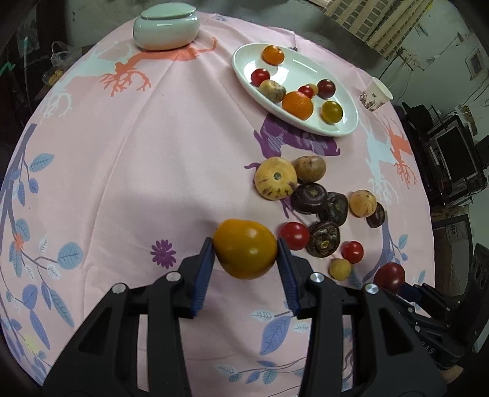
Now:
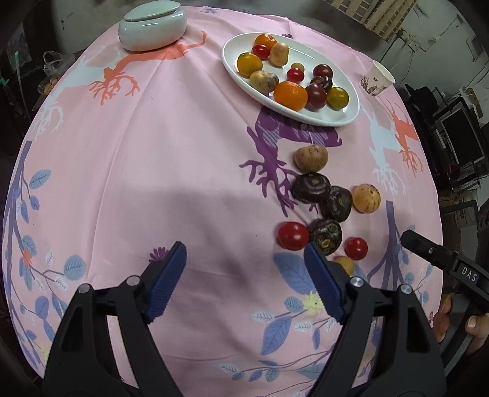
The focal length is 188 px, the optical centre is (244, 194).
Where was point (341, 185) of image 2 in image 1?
[338, 191]
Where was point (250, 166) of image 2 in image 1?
[254, 168]
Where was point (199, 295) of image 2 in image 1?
hidden
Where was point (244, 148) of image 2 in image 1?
[249, 150]
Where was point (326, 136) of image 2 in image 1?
[326, 146]
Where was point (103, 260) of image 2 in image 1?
[101, 249]
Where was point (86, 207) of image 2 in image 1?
[88, 195]
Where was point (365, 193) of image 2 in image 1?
[363, 198]
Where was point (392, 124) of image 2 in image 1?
[387, 138]
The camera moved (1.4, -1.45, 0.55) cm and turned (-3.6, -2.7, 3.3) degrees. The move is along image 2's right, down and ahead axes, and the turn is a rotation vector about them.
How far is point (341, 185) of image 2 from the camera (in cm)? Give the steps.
In image 1: (338, 191)
Lens distortion: too large to triangulate
Estimated depth ≈ 23.8 cm
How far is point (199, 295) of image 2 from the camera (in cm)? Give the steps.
In image 1: hidden, so can't triangulate
Estimated depth ≈ 16.1 cm
